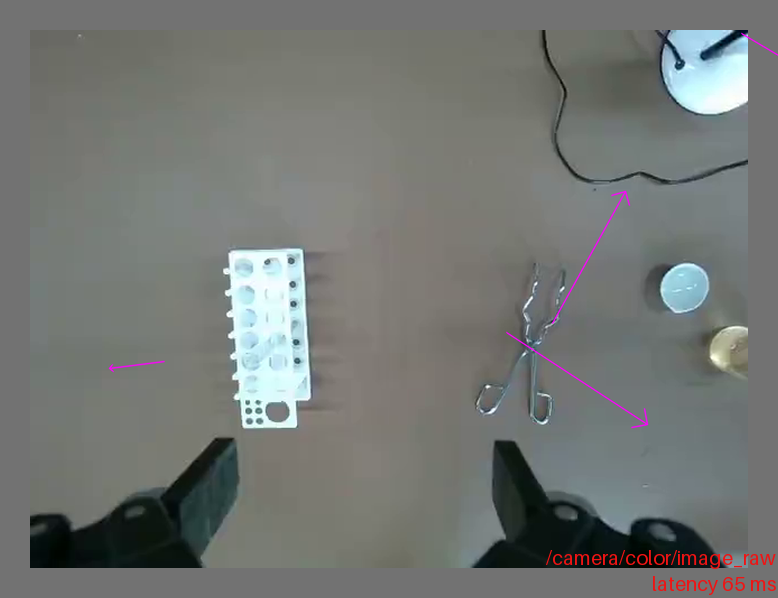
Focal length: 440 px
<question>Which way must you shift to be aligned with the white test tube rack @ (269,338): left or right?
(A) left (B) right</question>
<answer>A</answer>
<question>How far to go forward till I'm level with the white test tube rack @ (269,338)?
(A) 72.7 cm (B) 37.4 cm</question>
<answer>B</answer>
